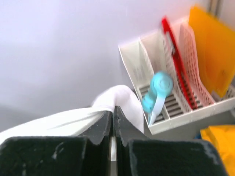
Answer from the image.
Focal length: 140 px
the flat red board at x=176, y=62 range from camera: 38.5 centimetres
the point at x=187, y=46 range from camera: 51.3 centimetres
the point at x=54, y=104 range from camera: 71.9 centimetres
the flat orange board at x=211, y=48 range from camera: 43.1 centimetres
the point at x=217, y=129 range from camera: 43.9 centimetres
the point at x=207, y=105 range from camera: 54.3 centimetres
